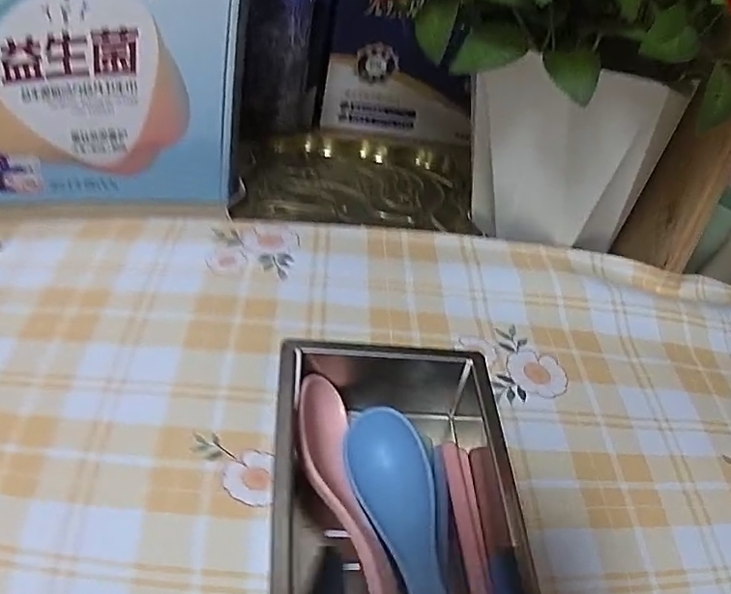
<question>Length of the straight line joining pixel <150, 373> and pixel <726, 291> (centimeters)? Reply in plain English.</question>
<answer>The real-world distance between pixel <150, 373> and pixel <726, 291> is approximately 45.9 centimeters.</answer>
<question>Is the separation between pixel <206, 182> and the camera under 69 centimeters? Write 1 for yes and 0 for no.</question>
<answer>1</answer>
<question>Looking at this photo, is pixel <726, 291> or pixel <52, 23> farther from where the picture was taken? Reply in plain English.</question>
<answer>Measured from the camera, the farther of pixel <726, 291> and pixel <52, 23> is pixel <726, 291>.</answer>
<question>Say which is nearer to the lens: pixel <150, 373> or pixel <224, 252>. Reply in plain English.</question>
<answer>For pixel <150, 373> versus pixel <224, 252>, closer to the camera is pixel <150, 373>.</answer>
